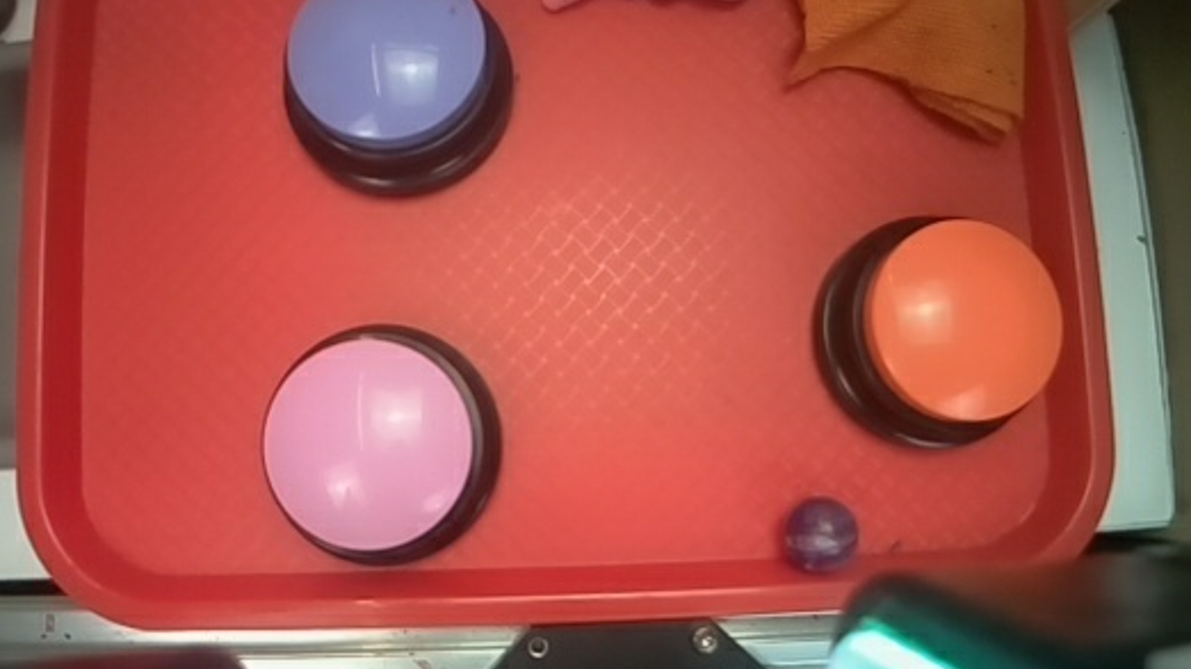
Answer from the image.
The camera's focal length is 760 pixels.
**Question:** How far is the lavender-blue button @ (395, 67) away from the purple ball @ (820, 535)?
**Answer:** 8.4 inches

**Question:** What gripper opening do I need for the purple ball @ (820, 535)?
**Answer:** 1.0 inches

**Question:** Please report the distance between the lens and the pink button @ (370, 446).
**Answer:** 9.1 inches

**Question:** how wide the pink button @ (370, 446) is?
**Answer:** 2.5 inches

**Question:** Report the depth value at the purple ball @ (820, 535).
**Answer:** 10.0 inches

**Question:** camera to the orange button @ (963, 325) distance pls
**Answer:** 9.7 inches

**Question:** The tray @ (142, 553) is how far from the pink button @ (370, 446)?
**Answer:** 4.4 inches

